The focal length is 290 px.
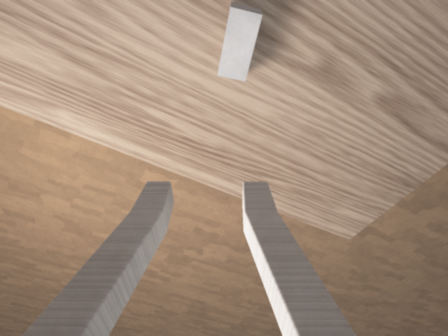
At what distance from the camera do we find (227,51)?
351 mm

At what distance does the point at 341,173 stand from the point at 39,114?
1.660ft

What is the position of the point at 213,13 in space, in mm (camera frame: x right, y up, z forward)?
(-13, 189, 351)

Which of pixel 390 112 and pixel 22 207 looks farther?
pixel 22 207

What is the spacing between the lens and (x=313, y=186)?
20.62 inches

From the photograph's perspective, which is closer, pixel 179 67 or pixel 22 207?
pixel 179 67

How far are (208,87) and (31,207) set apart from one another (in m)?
1.934

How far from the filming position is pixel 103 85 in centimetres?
41.9

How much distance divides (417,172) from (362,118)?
164 mm

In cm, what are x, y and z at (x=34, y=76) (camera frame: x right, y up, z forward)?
(-26.8, 13.1, 41.6)

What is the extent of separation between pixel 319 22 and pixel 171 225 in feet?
5.720

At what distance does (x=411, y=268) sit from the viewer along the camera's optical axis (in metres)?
2.123

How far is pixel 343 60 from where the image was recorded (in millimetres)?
378

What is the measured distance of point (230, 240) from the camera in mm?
2005

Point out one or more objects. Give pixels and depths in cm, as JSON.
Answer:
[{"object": "block", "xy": [239, 41], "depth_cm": 34.3}]

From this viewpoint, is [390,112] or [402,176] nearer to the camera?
[390,112]

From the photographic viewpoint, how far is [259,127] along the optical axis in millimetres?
450

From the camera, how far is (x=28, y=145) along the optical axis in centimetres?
155.7
